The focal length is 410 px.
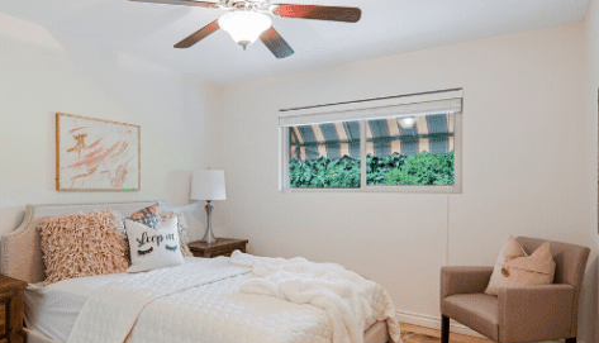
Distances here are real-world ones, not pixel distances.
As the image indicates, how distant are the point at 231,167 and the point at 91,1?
243cm

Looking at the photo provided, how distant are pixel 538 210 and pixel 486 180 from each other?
41cm

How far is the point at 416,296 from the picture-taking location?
3.70 meters

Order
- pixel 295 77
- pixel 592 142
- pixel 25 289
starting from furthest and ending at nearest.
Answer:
1. pixel 295 77
2. pixel 592 142
3. pixel 25 289

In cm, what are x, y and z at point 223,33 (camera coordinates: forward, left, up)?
(316, 59, 106)

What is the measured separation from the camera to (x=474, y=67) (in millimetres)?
3561

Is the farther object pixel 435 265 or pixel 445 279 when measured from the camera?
pixel 435 265

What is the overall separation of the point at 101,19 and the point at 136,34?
12.8 inches

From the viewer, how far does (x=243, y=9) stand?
87.5 inches

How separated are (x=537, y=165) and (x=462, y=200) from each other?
57 cm

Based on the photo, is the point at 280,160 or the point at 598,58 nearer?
the point at 598,58

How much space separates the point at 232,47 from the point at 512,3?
2001 millimetres

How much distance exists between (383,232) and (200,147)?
2.11 metres

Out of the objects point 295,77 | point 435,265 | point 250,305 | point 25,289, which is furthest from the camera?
point 295,77

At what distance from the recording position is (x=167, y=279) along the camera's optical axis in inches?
96.6

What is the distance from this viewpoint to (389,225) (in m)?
3.81

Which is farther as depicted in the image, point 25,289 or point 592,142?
point 592,142

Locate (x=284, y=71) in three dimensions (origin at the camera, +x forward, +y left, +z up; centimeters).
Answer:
(423, 17, 101)

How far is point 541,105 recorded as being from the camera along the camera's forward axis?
3.33m

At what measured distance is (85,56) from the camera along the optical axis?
3228 mm

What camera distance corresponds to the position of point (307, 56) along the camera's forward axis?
3.76 m

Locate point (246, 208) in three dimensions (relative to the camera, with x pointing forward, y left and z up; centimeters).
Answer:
(454, 60, -41)

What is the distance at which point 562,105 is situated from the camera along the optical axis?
10.7 feet
